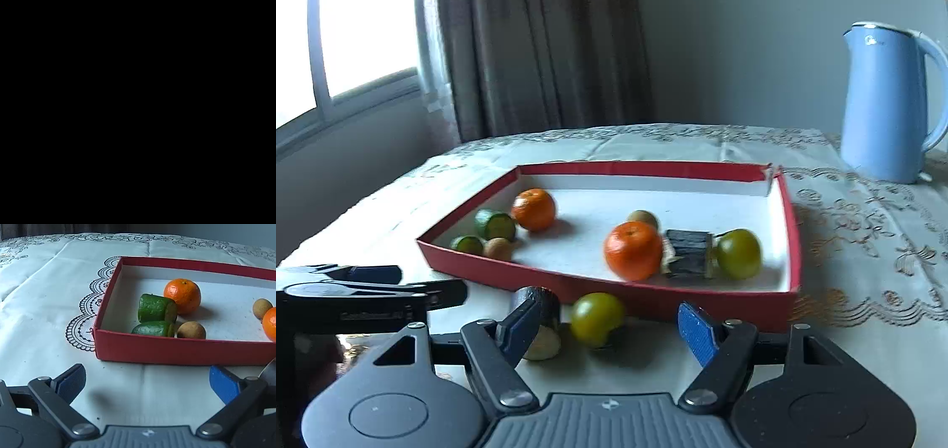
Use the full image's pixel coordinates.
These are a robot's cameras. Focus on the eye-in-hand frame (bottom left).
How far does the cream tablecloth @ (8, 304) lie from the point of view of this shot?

10.3 inches

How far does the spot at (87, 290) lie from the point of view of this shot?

11.7 inches

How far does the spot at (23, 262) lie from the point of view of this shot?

15.6 inches

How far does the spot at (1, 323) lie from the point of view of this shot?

8.9 inches

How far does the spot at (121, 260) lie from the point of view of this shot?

12.3 inches

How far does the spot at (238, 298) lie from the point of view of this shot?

11.5 inches

